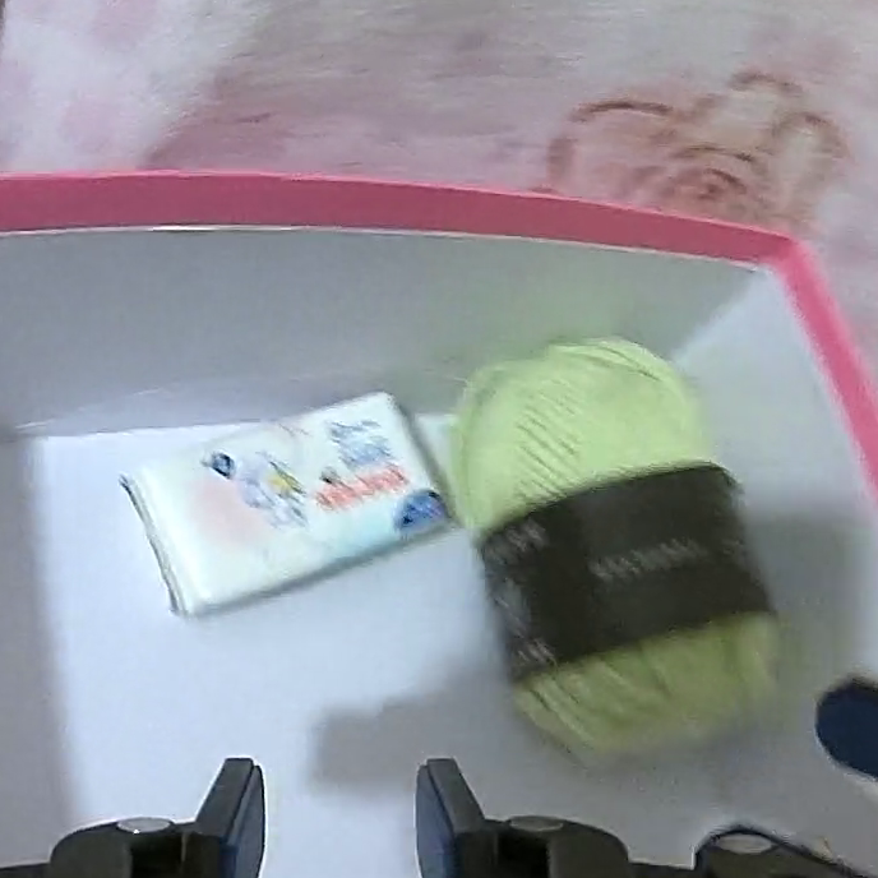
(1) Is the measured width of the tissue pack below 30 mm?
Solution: no
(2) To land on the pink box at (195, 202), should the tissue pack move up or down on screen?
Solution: up
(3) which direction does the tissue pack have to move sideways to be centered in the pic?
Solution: right
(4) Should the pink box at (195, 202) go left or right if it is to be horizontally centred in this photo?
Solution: right
